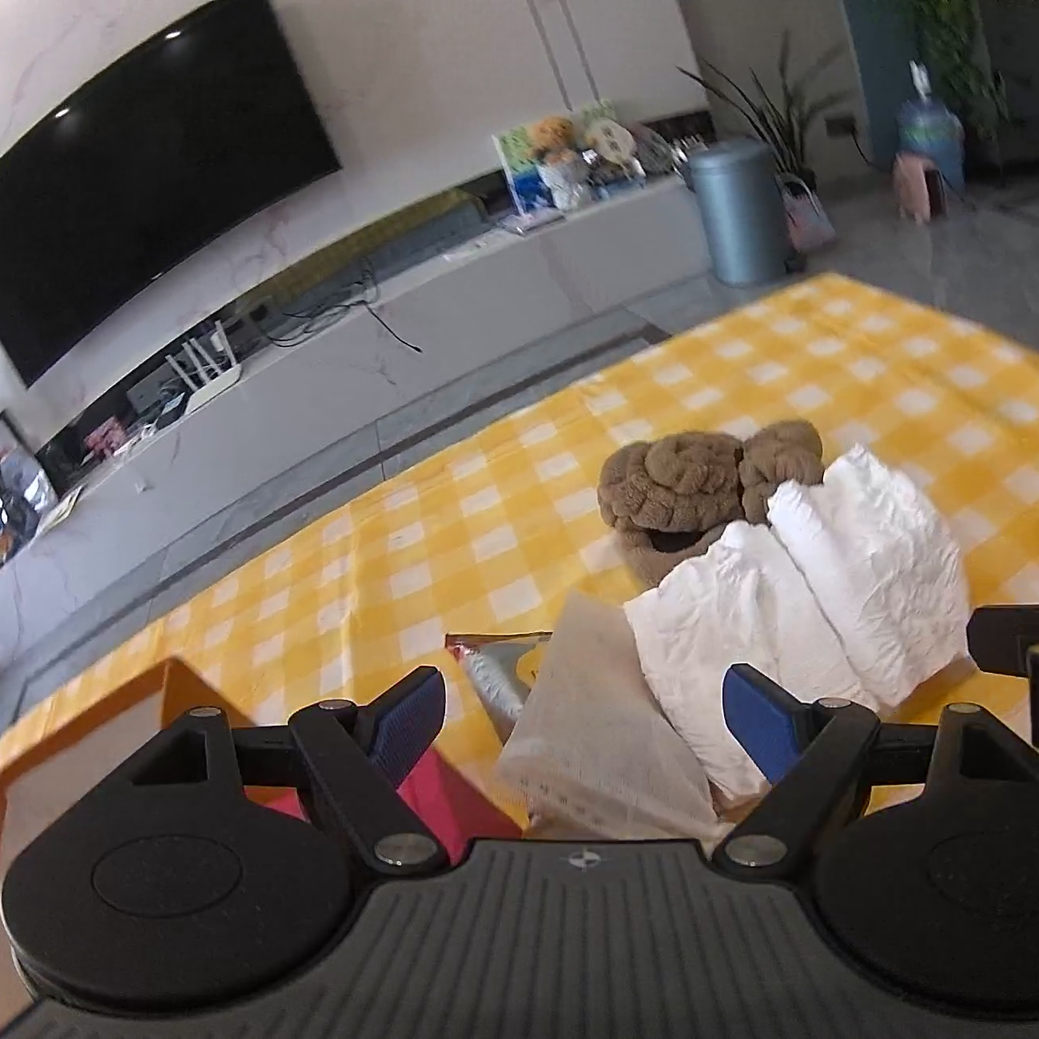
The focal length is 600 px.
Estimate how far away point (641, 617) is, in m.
0.274
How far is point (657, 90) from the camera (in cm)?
148.2
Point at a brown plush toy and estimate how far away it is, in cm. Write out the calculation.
Pixel: (670, 495)
Edge pixels: (614, 530), (802, 421)
Apparent span = sqrt((802 - 614)**2 + (530 - 421)**2) = 217 px
Actual span ~ 12.4 cm
Distance from the camera = focal length * actual span / apparent span = 600 * 12.4 / 217 = 34.3 cm
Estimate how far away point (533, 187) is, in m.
1.536
